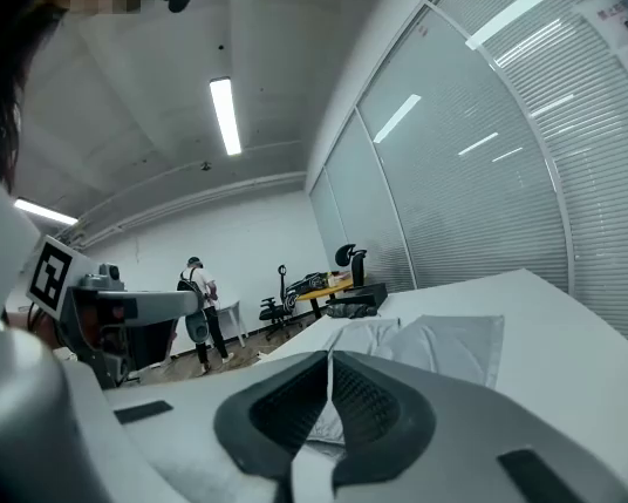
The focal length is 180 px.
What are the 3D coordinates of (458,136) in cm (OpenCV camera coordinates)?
(77.4, -65.3, 69.9)

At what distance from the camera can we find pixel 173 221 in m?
2.995

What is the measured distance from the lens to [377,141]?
1329 millimetres

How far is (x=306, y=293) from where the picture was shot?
6.081ft

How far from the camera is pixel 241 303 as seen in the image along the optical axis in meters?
3.081

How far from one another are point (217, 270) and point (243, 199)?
140.0 cm

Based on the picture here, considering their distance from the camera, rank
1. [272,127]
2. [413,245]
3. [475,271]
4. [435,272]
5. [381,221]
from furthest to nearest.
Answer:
1. [272,127]
2. [381,221]
3. [413,245]
4. [435,272]
5. [475,271]

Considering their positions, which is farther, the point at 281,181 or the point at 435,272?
the point at 281,181

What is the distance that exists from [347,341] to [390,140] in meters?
1.436

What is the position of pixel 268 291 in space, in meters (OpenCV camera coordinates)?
(-0.840, 0.729, 3.211)

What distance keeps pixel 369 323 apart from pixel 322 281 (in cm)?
123.5

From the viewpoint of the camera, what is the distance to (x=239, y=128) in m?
2.636

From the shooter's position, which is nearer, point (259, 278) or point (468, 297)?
point (468, 297)

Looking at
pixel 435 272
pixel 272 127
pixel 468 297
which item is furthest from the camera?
pixel 272 127

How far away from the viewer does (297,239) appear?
3414 mm

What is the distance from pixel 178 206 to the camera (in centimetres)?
274.8

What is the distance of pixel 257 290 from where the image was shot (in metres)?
3.170

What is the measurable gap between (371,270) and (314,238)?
1.691 m

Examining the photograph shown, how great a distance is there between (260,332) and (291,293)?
1.804 m

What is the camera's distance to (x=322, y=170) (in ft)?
8.403

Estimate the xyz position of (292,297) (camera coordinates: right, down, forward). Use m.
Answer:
(-0.228, 0.471, 1.800)

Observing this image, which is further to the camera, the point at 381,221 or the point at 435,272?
the point at 381,221

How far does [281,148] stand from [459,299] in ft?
12.112
